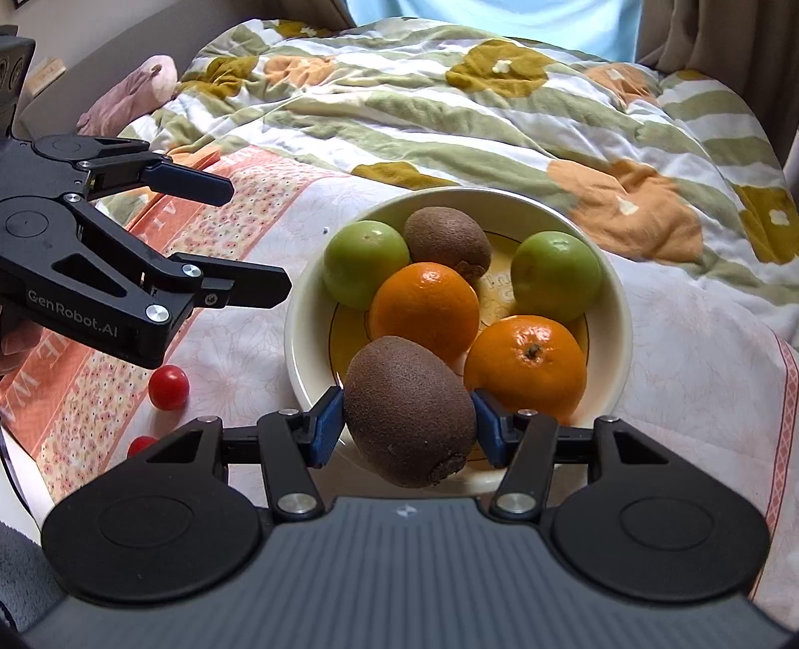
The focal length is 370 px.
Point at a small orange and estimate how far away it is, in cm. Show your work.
Pixel: (425, 303)
Edges: (377, 292), (478, 325)
Size in pixels = √((478 - 377)² + (325 - 292)²) = 106 px
Physical size ≈ 5.6 cm
Depth = focal length · physical size / size in pixels = 370 · 5.6 / 106 = 19.5 cm
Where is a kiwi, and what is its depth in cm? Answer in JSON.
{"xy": [409, 411], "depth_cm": 11.7}
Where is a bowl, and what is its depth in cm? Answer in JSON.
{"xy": [325, 332], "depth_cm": 23.4}
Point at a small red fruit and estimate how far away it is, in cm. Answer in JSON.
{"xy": [168, 388], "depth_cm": 21.8}
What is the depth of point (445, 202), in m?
0.26
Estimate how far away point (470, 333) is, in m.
0.19
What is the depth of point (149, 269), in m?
0.10
